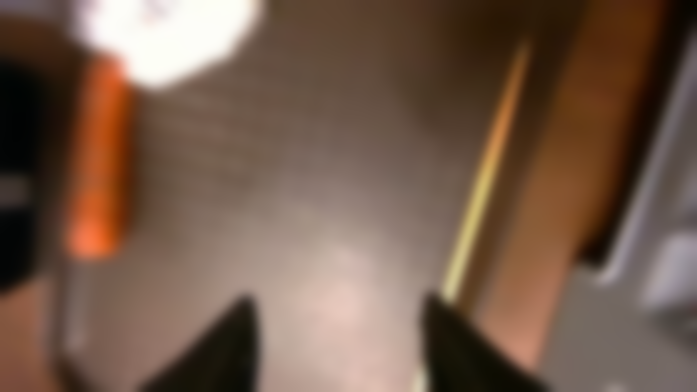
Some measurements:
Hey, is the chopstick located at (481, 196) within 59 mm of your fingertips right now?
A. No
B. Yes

A. No

